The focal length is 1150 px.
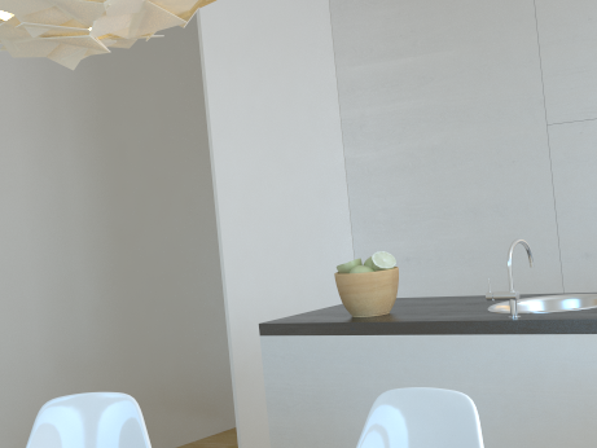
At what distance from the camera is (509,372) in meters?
3.18

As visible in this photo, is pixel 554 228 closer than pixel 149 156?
Yes

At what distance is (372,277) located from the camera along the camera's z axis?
355 cm

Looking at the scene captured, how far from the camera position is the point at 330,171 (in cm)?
557

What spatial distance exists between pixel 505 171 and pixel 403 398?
8.95ft

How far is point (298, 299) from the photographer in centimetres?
530

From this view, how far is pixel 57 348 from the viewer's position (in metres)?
5.91

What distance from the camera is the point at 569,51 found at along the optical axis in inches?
193

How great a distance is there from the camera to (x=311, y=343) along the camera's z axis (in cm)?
360

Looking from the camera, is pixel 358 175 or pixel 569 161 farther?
pixel 358 175

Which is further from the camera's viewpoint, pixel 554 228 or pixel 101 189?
pixel 101 189

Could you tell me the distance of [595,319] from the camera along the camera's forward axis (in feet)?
9.88

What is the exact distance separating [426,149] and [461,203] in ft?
1.02

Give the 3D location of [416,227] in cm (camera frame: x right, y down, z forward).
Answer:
(56, 1, 544)

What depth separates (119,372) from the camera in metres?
6.24

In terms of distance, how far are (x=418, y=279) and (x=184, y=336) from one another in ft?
5.74

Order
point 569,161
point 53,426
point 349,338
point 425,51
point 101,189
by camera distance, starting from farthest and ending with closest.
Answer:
point 101,189, point 425,51, point 569,161, point 349,338, point 53,426

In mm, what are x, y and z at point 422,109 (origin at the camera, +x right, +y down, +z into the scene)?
(586, -540, 5367)

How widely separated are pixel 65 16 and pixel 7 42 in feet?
0.44

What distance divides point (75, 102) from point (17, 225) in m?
0.77

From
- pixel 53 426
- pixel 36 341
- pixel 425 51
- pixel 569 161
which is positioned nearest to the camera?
pixel 53 426

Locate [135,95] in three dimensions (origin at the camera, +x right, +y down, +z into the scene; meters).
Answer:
(-0.92, -0.73, 6.45)

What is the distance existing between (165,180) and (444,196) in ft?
6.31
